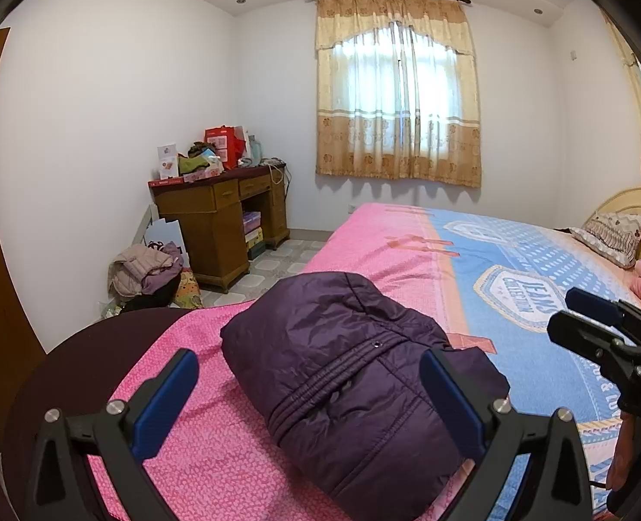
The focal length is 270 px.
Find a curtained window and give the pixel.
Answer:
(397, 97)

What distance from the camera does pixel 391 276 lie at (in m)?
0.678

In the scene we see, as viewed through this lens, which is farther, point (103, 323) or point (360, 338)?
point (103, 323)

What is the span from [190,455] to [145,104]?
1990 millimetres

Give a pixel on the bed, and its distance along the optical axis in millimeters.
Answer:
(401,257), 790 millimeters

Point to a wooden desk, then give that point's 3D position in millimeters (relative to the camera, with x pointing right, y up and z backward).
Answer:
[224, 223], at (-611, 244, -1627)

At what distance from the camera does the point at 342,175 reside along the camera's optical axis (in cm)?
224.0

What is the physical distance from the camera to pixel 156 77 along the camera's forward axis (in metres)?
1.312

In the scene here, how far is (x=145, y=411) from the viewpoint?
62 mm

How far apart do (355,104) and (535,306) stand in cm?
204.3

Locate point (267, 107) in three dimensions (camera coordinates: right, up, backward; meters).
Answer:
(-0.474, 1.446, -2.188)

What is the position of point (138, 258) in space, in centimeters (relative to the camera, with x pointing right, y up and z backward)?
(-105.9, 3.0, -130.5)

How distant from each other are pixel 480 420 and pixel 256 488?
0.821 ft

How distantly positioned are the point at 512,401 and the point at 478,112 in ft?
7.481

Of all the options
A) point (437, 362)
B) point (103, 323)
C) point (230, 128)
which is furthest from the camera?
point (230, 128)

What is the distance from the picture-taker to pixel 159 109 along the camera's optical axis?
1.432 metres

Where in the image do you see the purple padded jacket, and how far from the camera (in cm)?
(349, 391), 20.6 cm

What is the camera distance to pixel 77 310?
3.460 ft

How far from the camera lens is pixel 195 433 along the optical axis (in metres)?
0.250

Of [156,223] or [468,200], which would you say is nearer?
[156,223]

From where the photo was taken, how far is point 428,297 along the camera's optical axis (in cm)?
58.3
